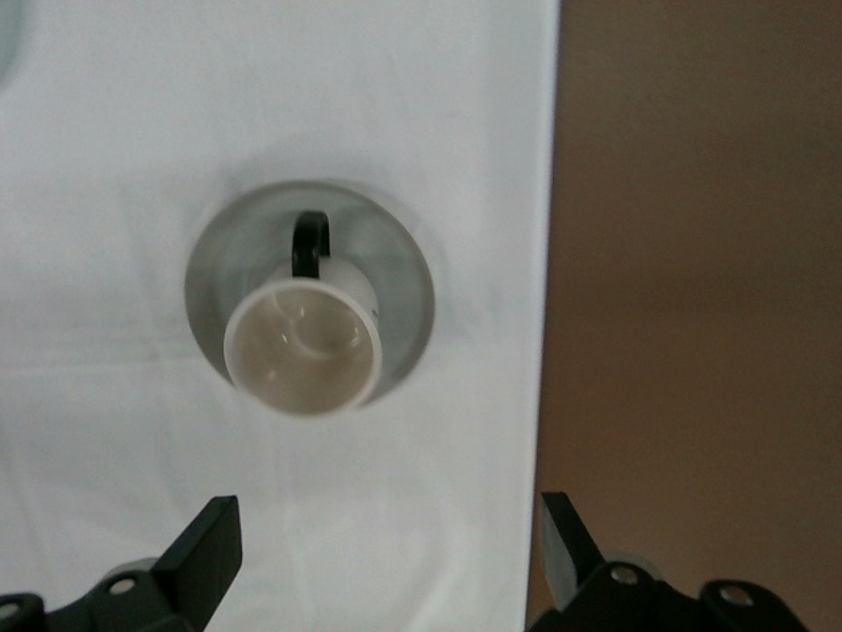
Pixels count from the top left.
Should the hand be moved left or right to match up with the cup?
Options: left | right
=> left
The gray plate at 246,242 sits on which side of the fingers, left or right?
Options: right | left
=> left
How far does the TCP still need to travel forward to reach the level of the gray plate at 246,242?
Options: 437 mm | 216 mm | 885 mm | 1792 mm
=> 216 mm
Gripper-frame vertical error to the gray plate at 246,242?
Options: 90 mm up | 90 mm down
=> 90 mm up
